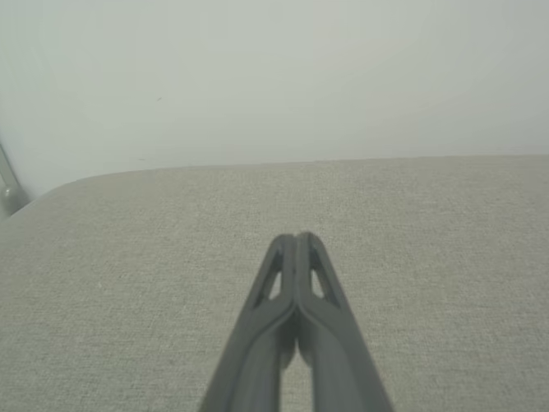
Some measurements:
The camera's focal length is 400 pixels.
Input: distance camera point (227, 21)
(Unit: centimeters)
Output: 64.7 centimeters
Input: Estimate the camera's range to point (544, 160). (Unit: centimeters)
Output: 45.1 centimeters
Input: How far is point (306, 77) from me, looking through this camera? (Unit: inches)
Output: 26.3 inches
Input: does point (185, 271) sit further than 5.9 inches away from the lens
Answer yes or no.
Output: Yes
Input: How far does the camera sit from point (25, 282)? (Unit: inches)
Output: 14.0 inches
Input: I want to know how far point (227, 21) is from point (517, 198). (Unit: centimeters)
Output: 50.1 centimeters
